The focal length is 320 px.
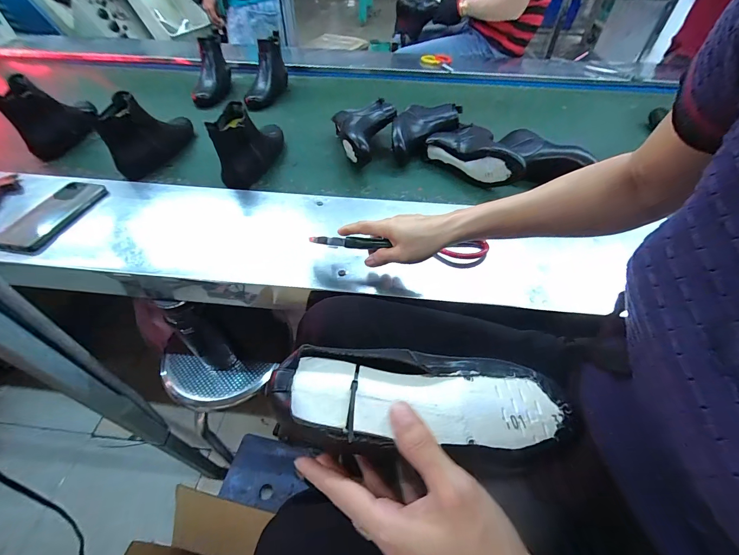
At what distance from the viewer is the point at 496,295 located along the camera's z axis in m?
0.624

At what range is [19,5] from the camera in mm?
1569

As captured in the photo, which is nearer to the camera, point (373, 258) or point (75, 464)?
point (373, 258)

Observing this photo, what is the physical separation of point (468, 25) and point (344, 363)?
4.960ft

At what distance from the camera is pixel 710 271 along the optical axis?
170 mm

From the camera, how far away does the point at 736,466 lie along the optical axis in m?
0.145

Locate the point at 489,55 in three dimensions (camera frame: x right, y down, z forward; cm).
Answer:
(46.6, -86.4, 124.2)

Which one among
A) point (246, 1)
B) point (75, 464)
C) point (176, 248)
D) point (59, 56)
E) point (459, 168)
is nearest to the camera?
point (176, 248)

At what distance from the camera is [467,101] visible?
3.435ft

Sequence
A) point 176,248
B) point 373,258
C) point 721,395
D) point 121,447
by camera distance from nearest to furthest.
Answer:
point 721,395 → point 373,258 → point 176,248 → point 121,447

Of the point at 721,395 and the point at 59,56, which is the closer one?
the point at 721,395

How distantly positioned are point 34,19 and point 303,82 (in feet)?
5.460

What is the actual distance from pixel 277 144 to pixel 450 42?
3.175 feet

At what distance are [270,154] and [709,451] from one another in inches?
30.22

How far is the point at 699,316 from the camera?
171 millimetres

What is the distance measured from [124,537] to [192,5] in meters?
2.277

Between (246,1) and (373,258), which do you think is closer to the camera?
(373,258)

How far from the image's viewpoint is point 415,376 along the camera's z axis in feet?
0.836

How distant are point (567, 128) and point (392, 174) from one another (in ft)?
2.146

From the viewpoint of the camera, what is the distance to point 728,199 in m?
0.166

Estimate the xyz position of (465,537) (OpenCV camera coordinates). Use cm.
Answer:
(4.9, 13.4, 16.4)

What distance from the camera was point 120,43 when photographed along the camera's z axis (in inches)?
52.23

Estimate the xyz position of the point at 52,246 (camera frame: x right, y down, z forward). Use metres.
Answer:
(-0.509, -0.049, 0.513)
